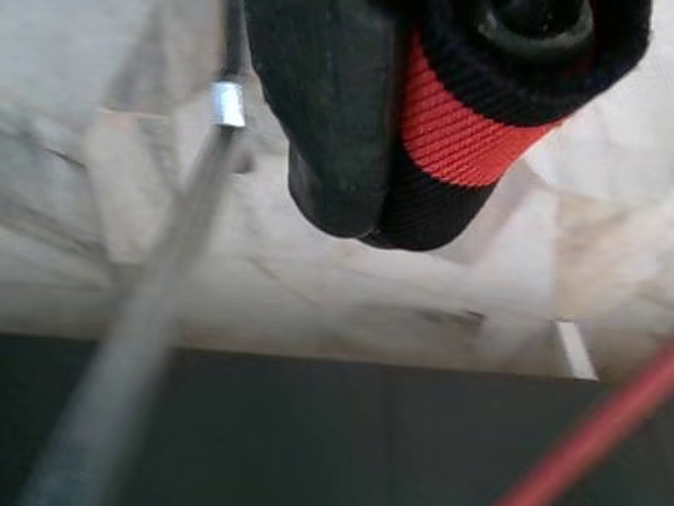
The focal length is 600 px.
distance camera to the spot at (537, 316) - 37 inches
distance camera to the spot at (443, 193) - 3 inches
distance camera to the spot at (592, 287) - 36 inches
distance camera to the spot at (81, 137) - 37 inches
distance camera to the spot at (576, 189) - 33 inches
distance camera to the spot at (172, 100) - 36 inches
